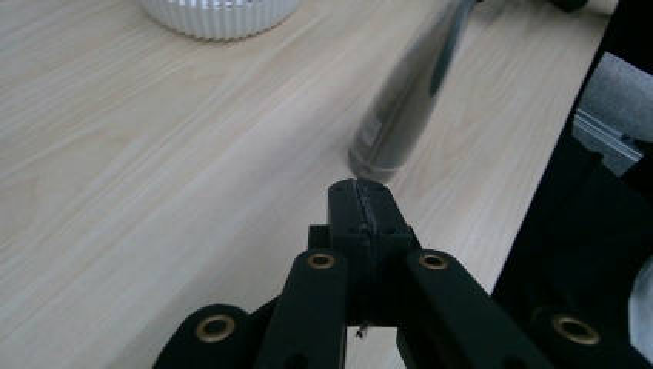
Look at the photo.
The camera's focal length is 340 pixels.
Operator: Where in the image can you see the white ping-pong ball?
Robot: Not in frame
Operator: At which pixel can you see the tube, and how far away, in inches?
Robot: [408, 99], 6.4 inches
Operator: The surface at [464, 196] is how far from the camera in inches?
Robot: 9.2
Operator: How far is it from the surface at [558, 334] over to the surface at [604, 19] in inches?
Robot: 18.6
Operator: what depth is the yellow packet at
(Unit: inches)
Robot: Not in the image
